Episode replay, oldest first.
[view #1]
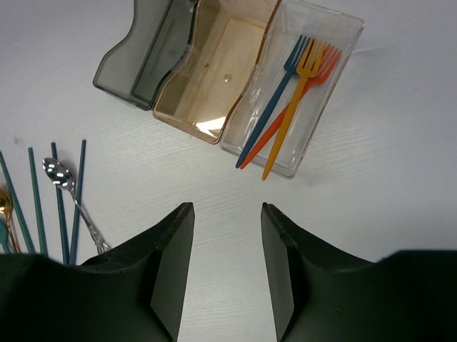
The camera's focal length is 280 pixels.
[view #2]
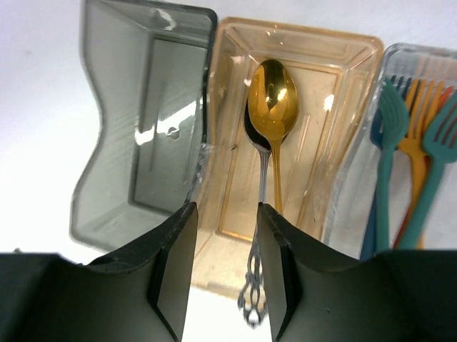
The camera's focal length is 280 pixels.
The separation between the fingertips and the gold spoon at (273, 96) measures 8.1 cm.
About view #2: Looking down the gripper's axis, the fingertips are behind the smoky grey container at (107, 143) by 6.6 cm.
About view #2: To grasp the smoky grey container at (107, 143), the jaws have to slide left.
